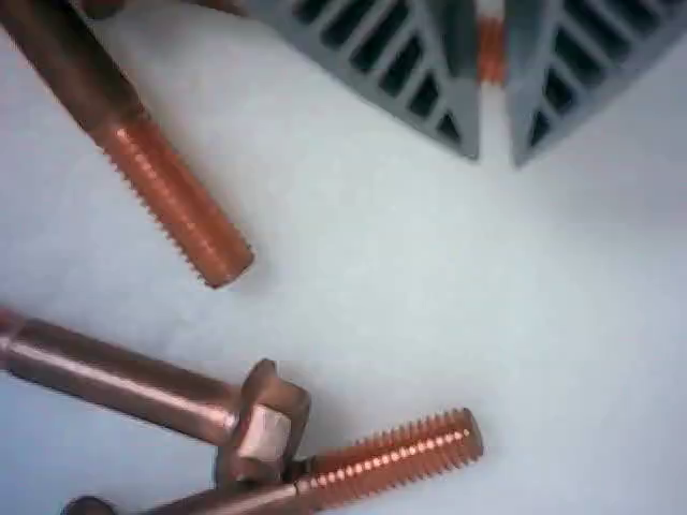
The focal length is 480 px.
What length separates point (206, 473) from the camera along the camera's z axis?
0.513 feet

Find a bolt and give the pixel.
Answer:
(491, 48)
